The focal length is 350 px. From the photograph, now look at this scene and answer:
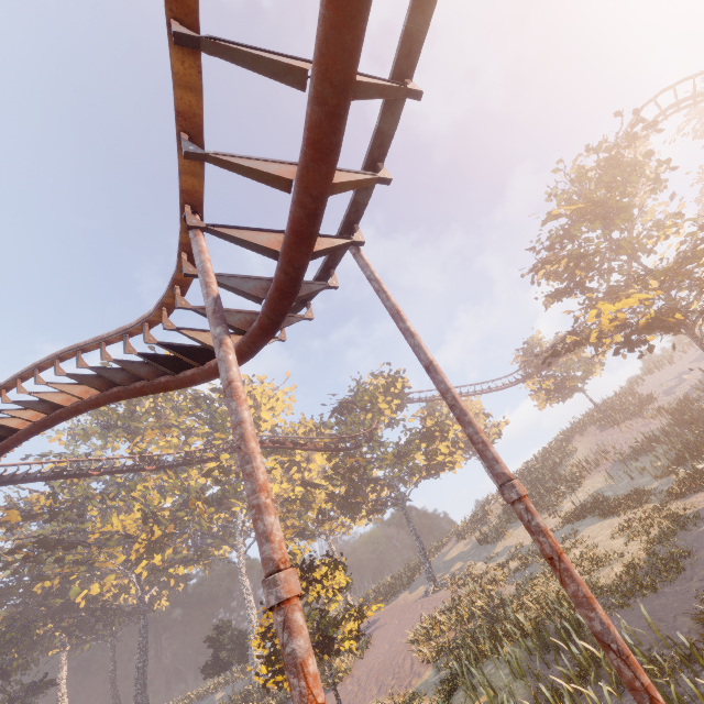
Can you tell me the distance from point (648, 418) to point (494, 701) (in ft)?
99.8

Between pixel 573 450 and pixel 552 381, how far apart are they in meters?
7.54

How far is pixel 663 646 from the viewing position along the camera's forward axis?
9.20m

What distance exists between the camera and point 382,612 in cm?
3344

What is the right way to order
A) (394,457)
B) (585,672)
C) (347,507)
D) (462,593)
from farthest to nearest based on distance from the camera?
(347,507)
(394,457)
(462,593)
(585,672)

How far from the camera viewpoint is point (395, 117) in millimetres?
3996

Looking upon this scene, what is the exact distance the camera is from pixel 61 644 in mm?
50281

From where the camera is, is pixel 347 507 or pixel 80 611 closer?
pixel 347 507

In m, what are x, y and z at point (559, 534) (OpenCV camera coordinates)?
(13.67, 12.00, 23.20)

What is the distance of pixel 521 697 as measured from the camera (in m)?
10.5

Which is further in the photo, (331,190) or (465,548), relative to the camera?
(465,548)

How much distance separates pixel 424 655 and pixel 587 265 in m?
23.3

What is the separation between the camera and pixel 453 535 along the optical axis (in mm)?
43031

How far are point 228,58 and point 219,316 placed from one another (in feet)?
6.72

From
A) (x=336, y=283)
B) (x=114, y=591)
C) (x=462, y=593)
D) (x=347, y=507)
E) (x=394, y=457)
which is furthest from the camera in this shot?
(x=114, y=591)

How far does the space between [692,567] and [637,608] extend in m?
2.42

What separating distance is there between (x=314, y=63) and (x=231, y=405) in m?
2.67

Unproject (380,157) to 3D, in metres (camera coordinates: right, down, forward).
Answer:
(0.35, -2.39, 4.34)

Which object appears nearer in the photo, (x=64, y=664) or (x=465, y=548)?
(x=465, y=548)

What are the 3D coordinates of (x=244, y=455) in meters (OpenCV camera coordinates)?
(-0.73, 0.71, 2.40)

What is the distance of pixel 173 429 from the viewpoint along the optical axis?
4109 centimetres

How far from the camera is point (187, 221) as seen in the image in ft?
12.8

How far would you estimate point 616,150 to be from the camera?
57.4 feet
